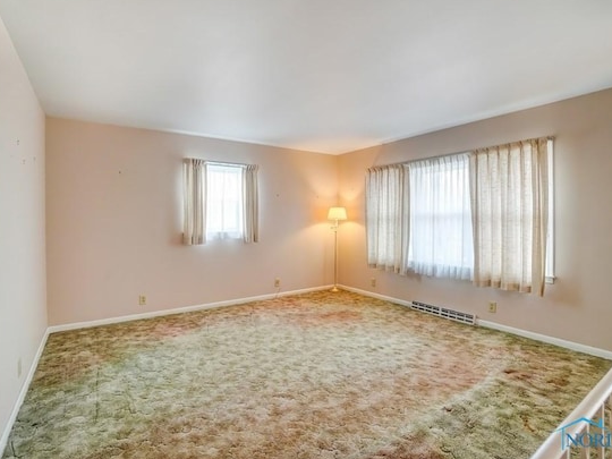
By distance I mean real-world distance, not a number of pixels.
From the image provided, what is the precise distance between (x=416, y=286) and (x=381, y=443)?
3120mm

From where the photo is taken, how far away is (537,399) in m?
2.35

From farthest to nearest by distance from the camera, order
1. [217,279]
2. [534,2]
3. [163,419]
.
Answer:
[217,279] > [163,419] > [534,2]

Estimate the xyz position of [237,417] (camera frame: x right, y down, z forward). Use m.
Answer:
(-0.44, 1.22, 2.21)

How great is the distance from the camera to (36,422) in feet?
7.25

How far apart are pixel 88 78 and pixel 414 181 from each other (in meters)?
3.88

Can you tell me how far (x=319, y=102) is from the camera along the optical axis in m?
3.49

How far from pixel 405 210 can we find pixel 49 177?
443cm

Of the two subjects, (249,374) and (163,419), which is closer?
(163,419)

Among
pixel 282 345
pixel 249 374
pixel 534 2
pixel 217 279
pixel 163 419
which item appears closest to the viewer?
pixel 534 2

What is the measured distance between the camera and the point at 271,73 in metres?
2.80

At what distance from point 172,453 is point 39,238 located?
9.01 feet

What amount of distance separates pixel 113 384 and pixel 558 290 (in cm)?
417

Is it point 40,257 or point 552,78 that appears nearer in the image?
point 552,78

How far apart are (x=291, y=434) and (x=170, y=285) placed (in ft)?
10.5

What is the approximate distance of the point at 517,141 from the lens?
3652 millimetres

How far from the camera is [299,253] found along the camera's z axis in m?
5.80

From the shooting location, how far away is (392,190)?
504 cm

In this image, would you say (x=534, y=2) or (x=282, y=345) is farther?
(x=282, y=345)

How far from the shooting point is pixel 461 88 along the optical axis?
3.10 meters

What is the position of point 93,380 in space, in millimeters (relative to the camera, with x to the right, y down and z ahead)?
(-1687, 1201, 2754)

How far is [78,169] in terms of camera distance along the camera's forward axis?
161 inches

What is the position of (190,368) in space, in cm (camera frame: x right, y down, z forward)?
(-99, 120, 295)
